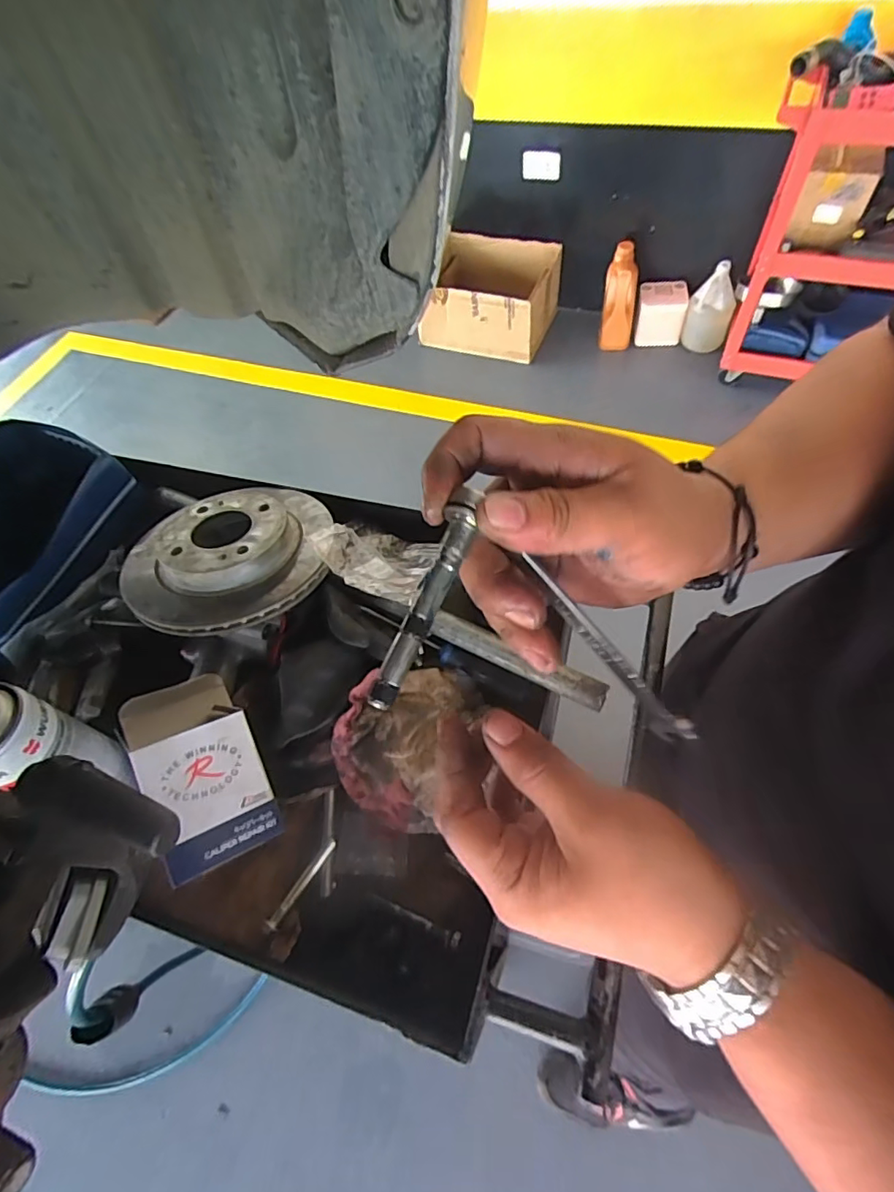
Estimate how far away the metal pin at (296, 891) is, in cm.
47.2
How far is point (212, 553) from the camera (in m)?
0.56
